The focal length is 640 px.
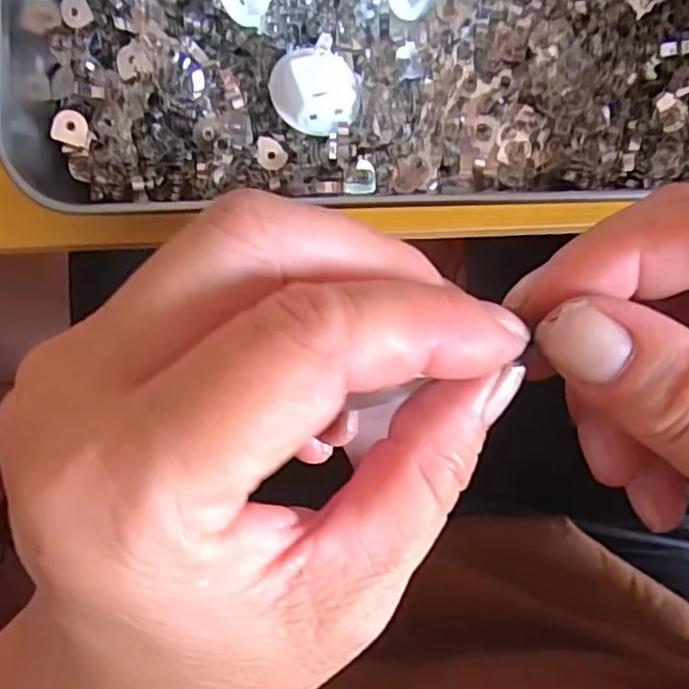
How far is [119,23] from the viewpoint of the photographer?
9.01 inches

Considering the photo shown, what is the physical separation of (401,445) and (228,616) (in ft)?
0.13

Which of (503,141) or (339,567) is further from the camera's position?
(503,141)

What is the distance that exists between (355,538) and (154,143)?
17.9cm

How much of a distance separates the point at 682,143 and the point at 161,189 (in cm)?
18.5

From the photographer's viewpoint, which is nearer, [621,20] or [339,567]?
[339,567]

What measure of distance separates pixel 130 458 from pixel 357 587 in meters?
0.05

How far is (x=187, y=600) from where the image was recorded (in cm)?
9.4

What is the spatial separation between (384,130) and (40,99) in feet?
0.41

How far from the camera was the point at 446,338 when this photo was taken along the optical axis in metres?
0.10

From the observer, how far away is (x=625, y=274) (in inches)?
4.62

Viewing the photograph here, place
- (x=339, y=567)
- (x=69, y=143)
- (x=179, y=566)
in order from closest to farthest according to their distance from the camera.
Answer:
(x=179, y=566), (x=339, y=567), (x=69, y=143)

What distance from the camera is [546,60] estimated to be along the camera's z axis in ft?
0.78

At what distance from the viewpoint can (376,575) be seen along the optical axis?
4.45 inches

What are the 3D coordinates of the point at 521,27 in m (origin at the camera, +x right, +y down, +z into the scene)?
(0.066, -0.118, 0.239)

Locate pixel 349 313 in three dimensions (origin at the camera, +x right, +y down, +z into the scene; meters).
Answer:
(0.001, -0.004, 0.093)

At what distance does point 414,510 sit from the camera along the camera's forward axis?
11.5cm

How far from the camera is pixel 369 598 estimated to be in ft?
0.37

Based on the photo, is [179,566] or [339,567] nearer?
[179,566]

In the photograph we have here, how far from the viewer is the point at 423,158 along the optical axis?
0.24m

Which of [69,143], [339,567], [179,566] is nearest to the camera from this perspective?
[179,566]

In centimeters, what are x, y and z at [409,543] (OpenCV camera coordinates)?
(1.2, 3.6, 11.5)

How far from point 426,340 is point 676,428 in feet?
0.16
